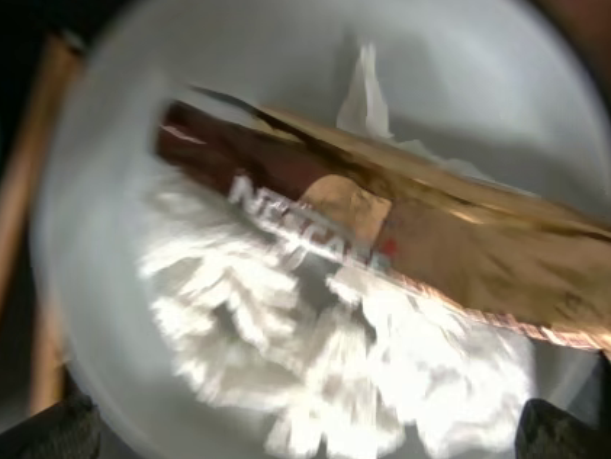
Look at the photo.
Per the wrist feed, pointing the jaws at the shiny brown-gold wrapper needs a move up.
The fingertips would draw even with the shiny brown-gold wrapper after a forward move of 5.5 centimeters.
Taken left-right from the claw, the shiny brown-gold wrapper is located 5.4 centimeters to the right.
